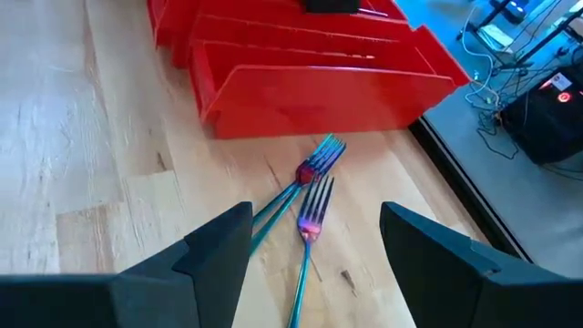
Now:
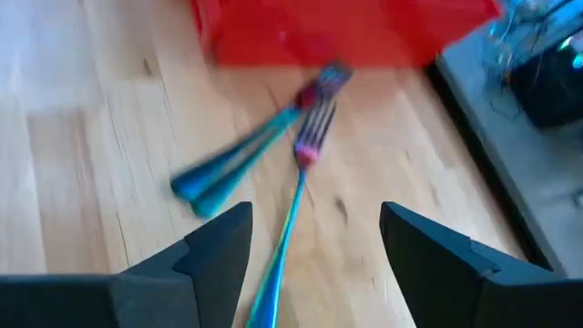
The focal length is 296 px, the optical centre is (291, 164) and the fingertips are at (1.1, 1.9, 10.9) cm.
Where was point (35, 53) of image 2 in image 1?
[66, 159]
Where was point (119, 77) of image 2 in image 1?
[137, 174]
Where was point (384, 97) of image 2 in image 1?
[376, 159]
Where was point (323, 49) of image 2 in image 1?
[314, 119]
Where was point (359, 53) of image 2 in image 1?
[348, 120]
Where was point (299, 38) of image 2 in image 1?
[291, 112]
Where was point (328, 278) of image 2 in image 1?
out of view
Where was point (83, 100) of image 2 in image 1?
[105, 198]
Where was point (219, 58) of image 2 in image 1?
[218, 134]
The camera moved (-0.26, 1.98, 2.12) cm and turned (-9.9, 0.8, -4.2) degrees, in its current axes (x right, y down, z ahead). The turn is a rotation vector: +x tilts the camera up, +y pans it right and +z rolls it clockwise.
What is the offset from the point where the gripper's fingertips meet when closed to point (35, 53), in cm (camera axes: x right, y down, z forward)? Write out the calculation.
Match in image 1: (66, 159)
Lens distortion: small
Without the rotation = (66, 159) rotated by (9.9, -0.8, 4.2) degrees = (57, 89)
Parallax in y = 89 - 53 = 36 px
Pixels from centre = 89 - 164 = -75 px
Depth = (focal length × move down - pixels from centre × move ahead) / parallax = (296 × 1.98 - (-75) × 2.12) / 36 = (586.08 - (-159)) / 36 = 745.08 / 36 = 20.7 cm
Right of the camera ≈ -18.1 cm
Down from the camera ≈ -7.9 cm
From the fingertips = (right, down, depth) - fingertips = (-18.1, -7.9, 20.7) - (1.1, 1.9, 10.9) = (-19.2, -9.8, 9.8) cm
Between the fingers? no
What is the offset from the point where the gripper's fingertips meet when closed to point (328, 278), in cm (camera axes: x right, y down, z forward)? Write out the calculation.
Match in image 1: out of view, so can't triangulate
Depth ≈ 21.8 cm
Right of the camera = (x - centre x) × depth / focal length = (328 - 291) × 21.8 / 296 = 2.7 cm
Down from the camera = (y - centre y) × depth / focal length = (278 - 164) × 21.8 / 296 = 8.4 cm
From the fingertips = (right, down, depth) - fingertips = (2.7, 8.4, 21.8) - (1.1, 1.9, 10.9) = (1.6, 6.5, 10.9) cm
Between the fingers? no
